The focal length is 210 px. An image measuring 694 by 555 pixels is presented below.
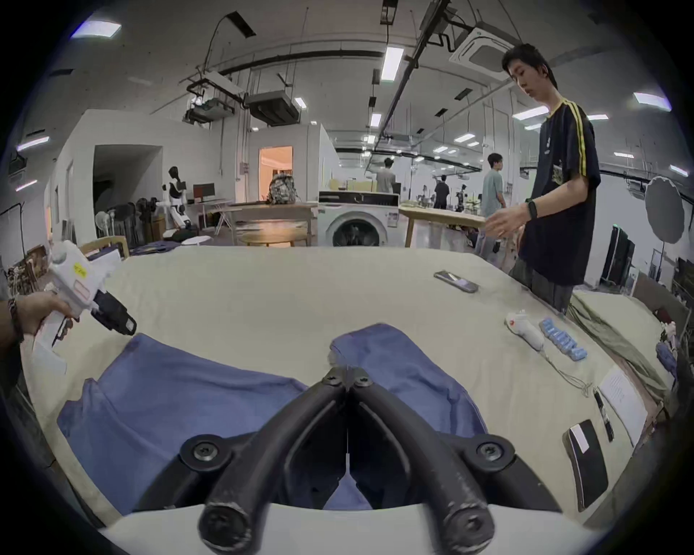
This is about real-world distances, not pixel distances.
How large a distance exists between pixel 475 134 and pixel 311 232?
7.330 metres

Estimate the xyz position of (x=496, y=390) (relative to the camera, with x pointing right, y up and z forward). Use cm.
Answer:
(24.6, -18.5, 24.5)

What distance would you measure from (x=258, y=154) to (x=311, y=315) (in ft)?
22.230

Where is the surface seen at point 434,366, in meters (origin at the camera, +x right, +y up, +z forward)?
(0.145, -0.148, 0.300)

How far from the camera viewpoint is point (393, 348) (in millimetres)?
345

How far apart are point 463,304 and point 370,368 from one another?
13.99 inches

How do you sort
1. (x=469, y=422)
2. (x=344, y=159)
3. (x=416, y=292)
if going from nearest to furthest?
(x=469, y=422) → (x=416, y=292) → (x=344, y=159)

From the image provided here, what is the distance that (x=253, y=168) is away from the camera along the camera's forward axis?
5449 millimetres

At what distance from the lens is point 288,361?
0.321m

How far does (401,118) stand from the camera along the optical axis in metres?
6.241

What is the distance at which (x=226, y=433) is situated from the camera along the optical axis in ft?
0.608

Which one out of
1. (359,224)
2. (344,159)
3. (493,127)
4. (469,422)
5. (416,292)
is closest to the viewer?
(469,422)

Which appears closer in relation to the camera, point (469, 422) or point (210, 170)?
point (469, 422)

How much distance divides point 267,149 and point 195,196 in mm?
2783

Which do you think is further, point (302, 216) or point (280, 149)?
point (280, 149)

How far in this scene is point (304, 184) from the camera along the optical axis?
18.772 ft

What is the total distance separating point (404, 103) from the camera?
572.5 cm

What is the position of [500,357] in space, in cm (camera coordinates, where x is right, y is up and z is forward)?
(30.4, -15.7, 31.2)

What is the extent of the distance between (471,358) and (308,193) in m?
6.299

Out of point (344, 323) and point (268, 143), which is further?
point (268, 143)

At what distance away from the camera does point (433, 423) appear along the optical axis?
212 mm

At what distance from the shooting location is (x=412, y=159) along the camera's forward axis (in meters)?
6.846

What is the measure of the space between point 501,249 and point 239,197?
272.09 inches
